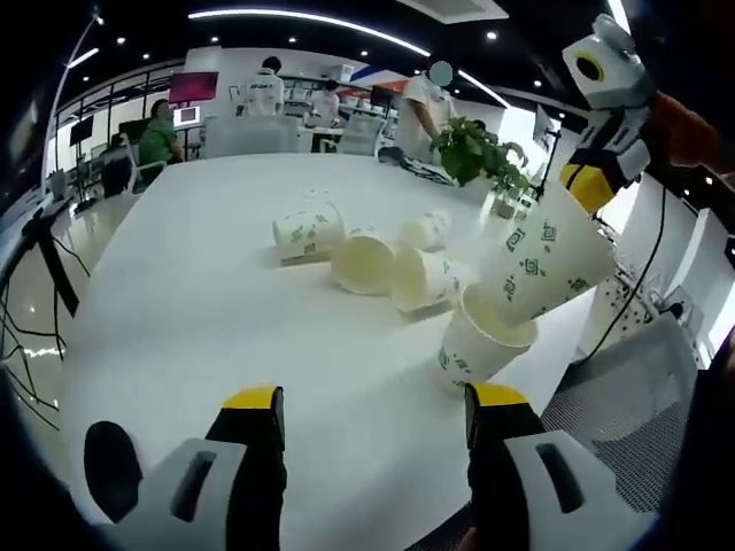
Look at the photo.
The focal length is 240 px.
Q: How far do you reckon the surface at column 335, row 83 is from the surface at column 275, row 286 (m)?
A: Around 4.249 metres.
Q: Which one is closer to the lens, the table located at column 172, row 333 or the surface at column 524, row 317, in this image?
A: The surface at column 524, row 317.
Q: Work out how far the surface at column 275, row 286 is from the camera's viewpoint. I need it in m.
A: Around 0.277 metres.
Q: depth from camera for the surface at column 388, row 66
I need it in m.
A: Around 3.944 metres.
